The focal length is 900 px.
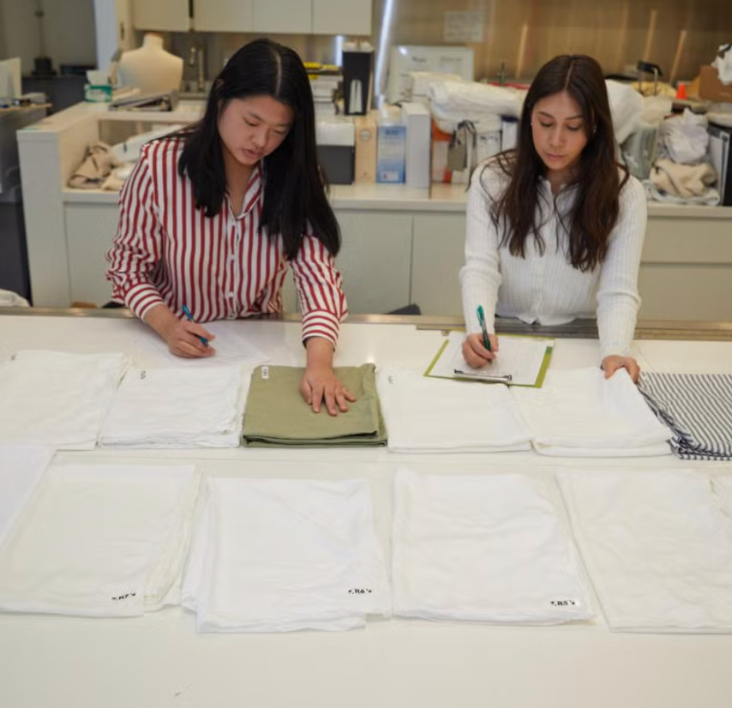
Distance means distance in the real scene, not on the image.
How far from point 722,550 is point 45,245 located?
251 centimetres

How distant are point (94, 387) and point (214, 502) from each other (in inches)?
16.5

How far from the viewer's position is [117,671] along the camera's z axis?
36.5 inches

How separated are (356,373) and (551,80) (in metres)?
0.68

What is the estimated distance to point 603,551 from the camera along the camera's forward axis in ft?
3.71

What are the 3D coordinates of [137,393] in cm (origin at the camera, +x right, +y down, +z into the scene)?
(-37, 7, 148)

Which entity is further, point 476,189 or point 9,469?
point 476,189

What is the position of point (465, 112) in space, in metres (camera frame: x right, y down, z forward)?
(0.34, -0.83, 3.10)

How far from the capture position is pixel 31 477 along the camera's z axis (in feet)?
4.07

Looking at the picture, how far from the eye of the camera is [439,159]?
3.25 meters

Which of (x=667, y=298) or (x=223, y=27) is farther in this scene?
(x=223, y=27)

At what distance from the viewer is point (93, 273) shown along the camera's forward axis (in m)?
3.07

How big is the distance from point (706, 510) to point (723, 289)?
2199 millimetres

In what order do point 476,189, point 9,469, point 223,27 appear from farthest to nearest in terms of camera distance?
point 223,27 → point 476,189 → point 9,469

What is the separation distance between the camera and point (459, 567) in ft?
3.57

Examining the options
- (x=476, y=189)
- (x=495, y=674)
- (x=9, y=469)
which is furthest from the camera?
(x=476, y=189)

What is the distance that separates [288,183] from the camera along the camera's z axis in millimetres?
1684

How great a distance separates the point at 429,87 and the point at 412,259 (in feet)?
2.10

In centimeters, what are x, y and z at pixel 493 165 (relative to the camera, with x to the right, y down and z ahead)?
(27, -40, 192)

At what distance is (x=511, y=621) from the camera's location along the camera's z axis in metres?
1.01

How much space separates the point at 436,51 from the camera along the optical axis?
5113 mm

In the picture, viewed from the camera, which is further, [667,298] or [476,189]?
[667,298]

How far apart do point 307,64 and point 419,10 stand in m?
1.56
